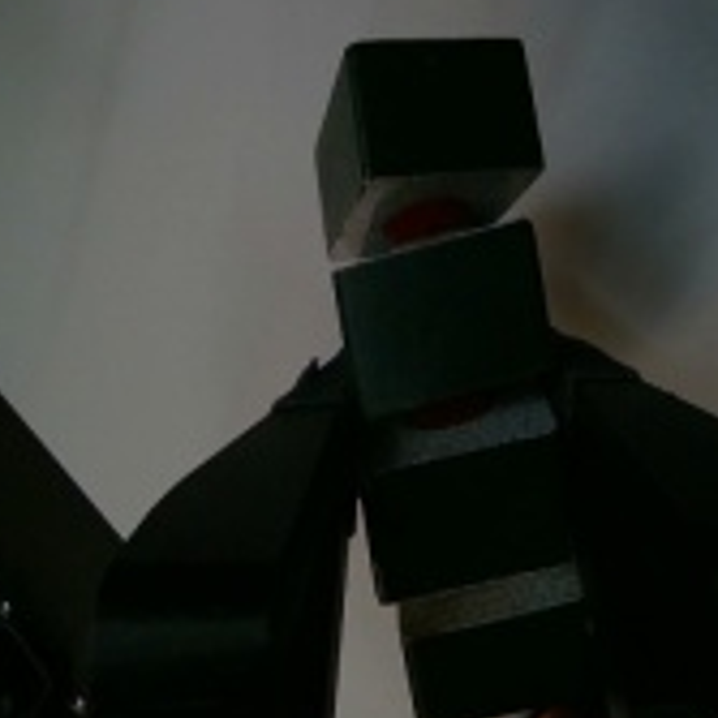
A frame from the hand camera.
(1) Is the spot at pixel column 298, row 444 nearer than 42 mm to the camera or not? True or false?
Solution: False.
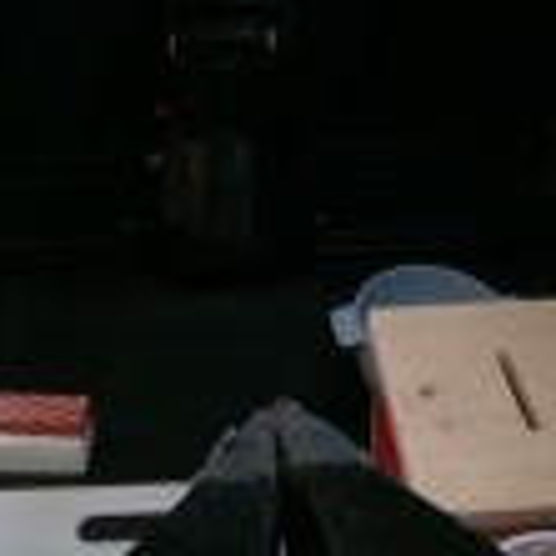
(2) Is the spot at pixel column 393, row 182 nearer than 700 mm to the camera or not? True or false?
Solution: False.
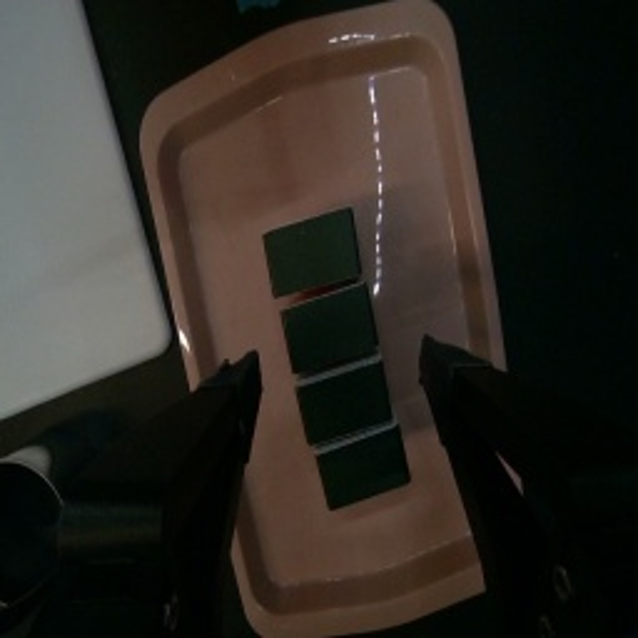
(3) Is the spot at pixel column 504, row 110 nearer than 420 mm to the camera or not? True or false?
Solution: True.
